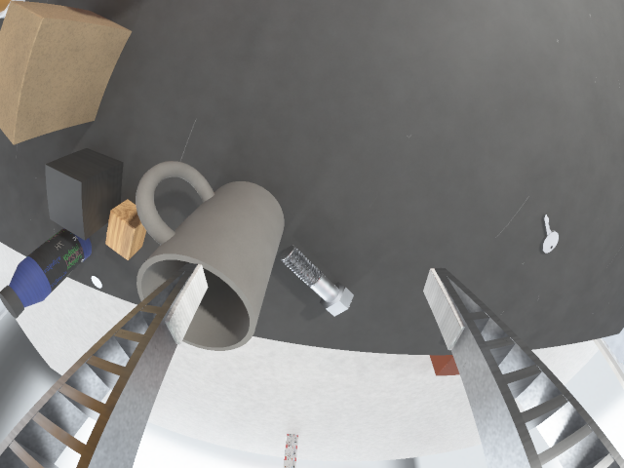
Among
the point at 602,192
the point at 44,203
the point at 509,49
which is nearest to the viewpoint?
the point at 509,49

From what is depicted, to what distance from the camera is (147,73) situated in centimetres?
14.6

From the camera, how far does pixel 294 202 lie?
0.637 feet

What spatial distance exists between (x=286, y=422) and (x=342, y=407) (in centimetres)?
71.9

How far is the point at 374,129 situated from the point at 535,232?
0.196 metres

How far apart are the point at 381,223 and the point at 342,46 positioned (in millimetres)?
134

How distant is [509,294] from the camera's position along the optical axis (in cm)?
23.3

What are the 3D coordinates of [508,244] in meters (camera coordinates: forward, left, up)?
(0.202, -0.189, -0.010)

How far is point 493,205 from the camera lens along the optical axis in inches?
7.30

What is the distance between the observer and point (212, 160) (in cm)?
18.0

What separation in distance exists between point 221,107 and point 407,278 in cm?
20.7

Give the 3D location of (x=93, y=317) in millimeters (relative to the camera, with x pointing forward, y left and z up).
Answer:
(1606, 1874, -714)

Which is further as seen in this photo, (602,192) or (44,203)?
(44,203)

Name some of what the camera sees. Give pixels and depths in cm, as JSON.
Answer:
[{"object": "key", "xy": [549, 237], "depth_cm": 19.2}, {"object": "cube", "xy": [83, 190], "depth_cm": 14.0}, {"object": "bolt", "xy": [318, 282], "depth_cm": 20.5}, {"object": "coin", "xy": [97, 281], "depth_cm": 25.0}, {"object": "block", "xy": [125, 230], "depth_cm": 18.2}, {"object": "bottle", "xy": [44, 270], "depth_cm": 15.5}]

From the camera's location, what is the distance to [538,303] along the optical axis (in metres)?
0.241

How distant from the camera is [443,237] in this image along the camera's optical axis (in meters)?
0.202

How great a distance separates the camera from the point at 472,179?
177 millimetres

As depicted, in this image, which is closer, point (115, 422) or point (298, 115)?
point (115, 422)
